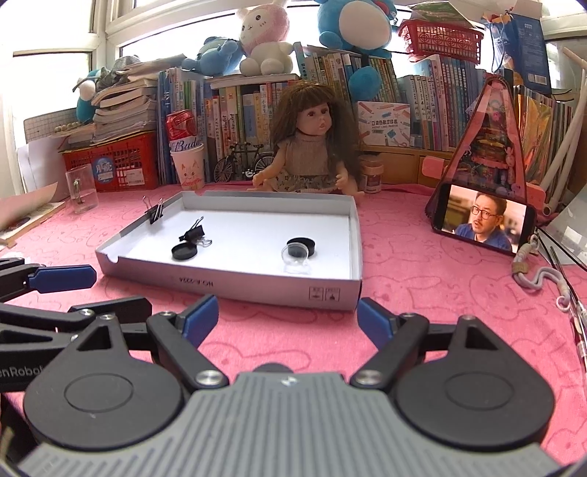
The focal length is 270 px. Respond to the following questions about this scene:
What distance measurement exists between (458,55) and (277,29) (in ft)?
1.500

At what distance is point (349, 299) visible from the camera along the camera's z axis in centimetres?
23.2

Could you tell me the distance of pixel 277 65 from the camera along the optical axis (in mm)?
556

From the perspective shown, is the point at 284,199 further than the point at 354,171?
No

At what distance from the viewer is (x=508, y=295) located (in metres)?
0.232

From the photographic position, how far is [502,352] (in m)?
0.054

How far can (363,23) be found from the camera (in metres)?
0.491

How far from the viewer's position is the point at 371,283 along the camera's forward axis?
27.9 cm

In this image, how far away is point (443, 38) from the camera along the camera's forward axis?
0.449 meters

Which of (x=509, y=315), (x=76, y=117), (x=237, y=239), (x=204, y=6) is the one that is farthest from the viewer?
(x=76, y=117)

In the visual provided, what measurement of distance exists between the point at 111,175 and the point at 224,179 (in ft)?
1.170

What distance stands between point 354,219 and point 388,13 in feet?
2.049

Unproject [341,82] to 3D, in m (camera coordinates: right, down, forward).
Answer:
(0.120, -0.356, 0.565)

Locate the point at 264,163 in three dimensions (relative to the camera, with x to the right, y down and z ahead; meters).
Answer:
(-0.059, -0.163, 0.625)

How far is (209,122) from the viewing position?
0.617 metres

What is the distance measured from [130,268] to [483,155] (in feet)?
1.677

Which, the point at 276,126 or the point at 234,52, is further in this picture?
the point at 234,52

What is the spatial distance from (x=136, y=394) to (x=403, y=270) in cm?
30.2

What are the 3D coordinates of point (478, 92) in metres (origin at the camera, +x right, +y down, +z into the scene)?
(0.462, -0.346, 0.482)

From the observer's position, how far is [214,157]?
650 mm

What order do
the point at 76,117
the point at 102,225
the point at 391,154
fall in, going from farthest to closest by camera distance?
the point at 76,117 > the point at 391,154 > the point at 102,225

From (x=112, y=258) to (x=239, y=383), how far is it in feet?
0.954

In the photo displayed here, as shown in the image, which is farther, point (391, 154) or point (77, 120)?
point (77, 120)
